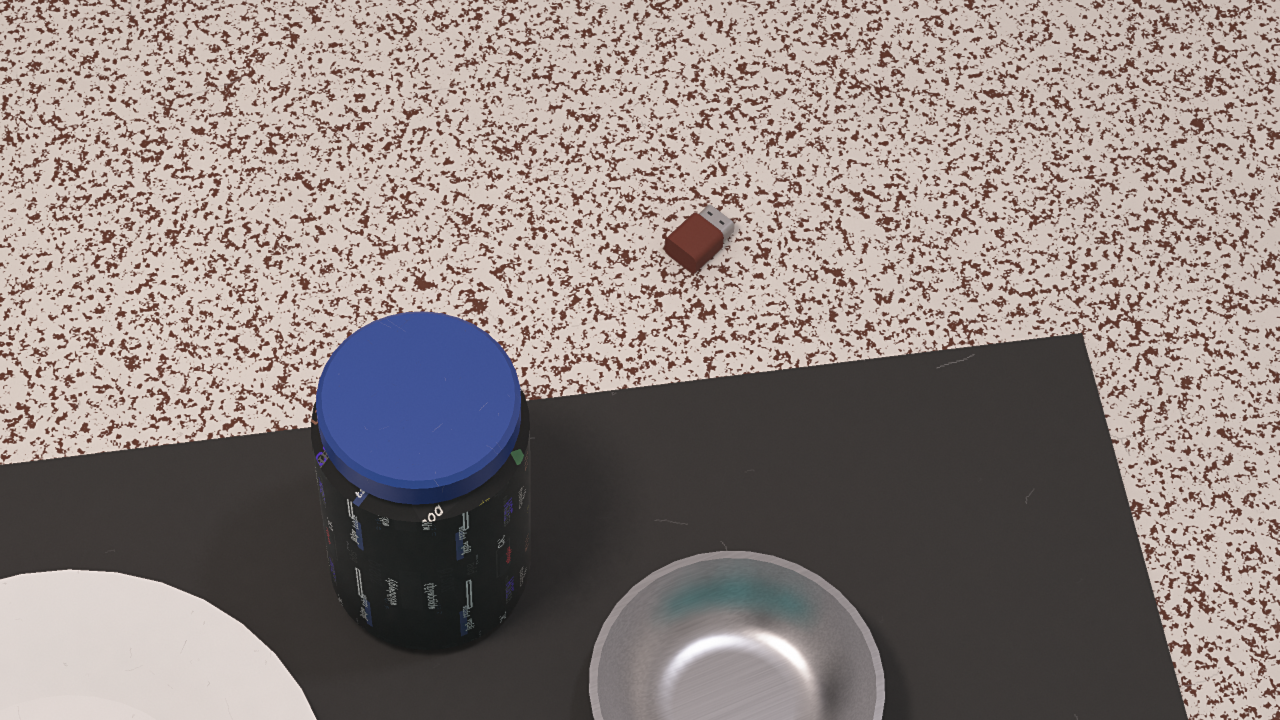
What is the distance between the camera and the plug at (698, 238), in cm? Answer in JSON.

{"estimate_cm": 114.6}

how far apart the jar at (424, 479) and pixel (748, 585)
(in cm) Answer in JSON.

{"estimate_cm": 16.1}

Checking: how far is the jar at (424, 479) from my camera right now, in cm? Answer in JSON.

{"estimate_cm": 95.6}

